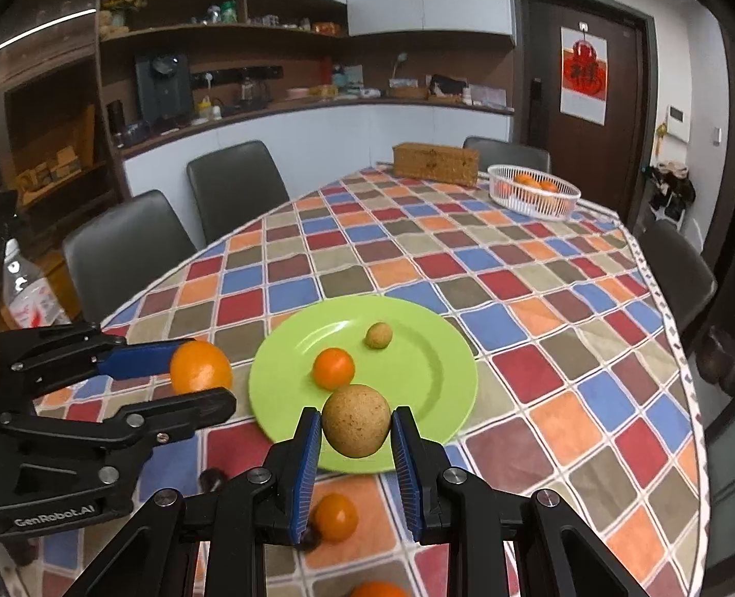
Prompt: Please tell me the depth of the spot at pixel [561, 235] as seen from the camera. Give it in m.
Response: About 0.597 meters

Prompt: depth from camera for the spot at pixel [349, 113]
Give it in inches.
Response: About 64.2 inches

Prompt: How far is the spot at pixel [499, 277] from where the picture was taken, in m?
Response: About 0.453 meters

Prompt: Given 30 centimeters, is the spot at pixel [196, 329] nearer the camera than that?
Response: Nope

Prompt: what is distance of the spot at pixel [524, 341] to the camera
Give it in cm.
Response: About 34.1 centimeters

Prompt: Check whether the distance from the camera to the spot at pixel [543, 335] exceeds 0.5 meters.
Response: Nope

